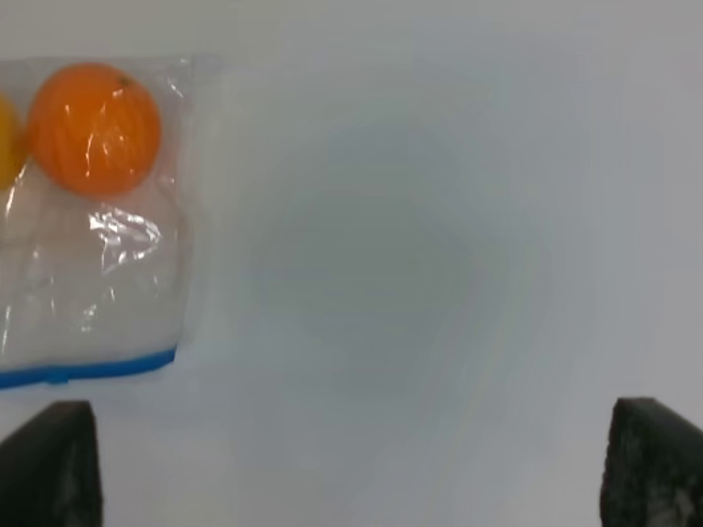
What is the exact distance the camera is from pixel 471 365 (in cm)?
41.8

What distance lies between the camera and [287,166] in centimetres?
49.7

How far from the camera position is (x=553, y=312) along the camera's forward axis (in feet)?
1.418

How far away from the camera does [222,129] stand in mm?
516

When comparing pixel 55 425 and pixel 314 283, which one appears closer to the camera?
pixel 55 425

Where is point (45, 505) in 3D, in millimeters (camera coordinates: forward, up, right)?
(100, -30, -38)

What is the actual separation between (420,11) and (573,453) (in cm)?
32.3

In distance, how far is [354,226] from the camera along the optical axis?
470 millimetres

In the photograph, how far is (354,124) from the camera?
1.681 feet

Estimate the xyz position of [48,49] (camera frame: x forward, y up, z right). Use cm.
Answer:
(56.8, 15.1, -21.4)

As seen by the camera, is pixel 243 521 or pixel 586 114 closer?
pixel 243 521

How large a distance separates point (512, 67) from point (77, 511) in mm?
472

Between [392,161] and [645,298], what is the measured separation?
0.536 feet

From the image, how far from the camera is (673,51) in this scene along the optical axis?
1.739 feet

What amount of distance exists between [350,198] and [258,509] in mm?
187

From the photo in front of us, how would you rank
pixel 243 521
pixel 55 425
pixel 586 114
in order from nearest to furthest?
pixel 55 425
pixel 243 521
pixel 586 114

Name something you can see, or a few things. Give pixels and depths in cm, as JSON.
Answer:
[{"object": "bag", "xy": [45, 263], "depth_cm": 46.3}]

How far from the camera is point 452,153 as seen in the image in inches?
19.46
